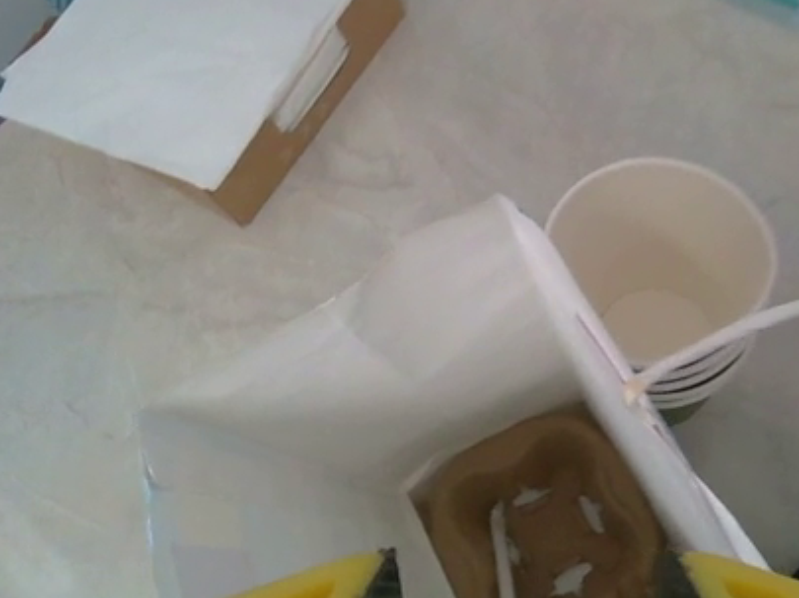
> Keeping the gripper fixed, which way in the image must the gift bag near (429, 360) be moved to line up with it: left or right?
[1] left
[2] right
[2]
> Direction check: does moving the brown cup carrier near (555, 545) to the gift bag near (429, 360) mean going left or right in the image?
[1] right
[2] left
[2]
> Camera-relative depth: does the brown cup carrier near (555, 545) move closer or farther to get to the gift bag near (429, 360)?
[1] closer
[2] farther
[1]
> Please state whether the brown cup carrier near (555, 545) is down or up from the gift bag near (429, 360) in the image frame.
[1] down
[2] up
[1]
